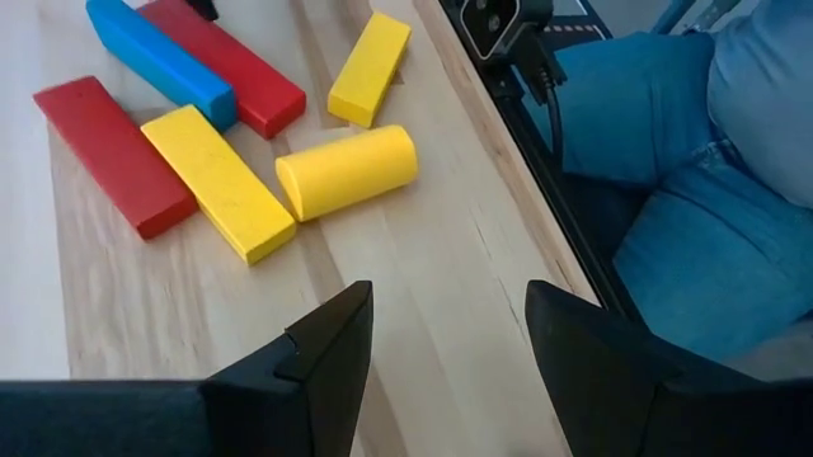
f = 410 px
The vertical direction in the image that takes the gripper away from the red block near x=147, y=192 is down.
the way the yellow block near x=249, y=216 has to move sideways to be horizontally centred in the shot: right.
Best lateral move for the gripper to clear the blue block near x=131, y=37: right.
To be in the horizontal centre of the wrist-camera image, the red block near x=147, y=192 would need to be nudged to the right.
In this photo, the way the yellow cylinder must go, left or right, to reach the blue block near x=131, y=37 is left.
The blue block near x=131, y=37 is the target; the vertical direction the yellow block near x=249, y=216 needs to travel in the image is up.
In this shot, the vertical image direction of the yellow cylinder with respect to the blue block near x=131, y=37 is down.
